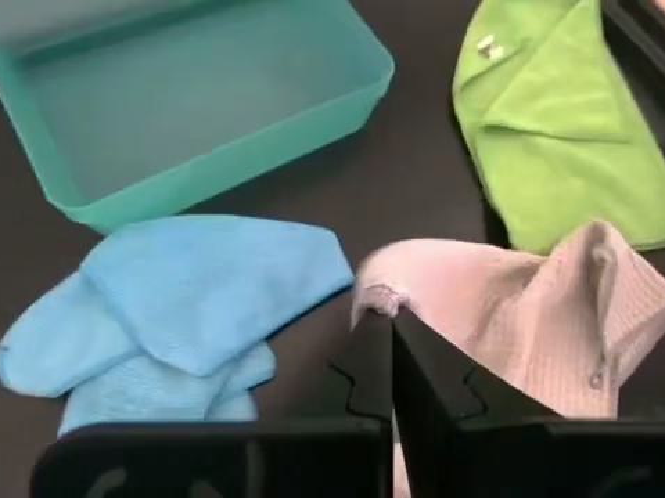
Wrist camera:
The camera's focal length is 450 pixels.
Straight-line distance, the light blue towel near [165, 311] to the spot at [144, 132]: 6.4 inches.
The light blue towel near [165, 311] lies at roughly 11.4 inches from the camera.
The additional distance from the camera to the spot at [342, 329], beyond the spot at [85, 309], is 1.7 inches.
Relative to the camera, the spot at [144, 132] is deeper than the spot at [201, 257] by 2.4 inches.
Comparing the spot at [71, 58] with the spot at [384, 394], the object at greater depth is the spot at [71, 58].
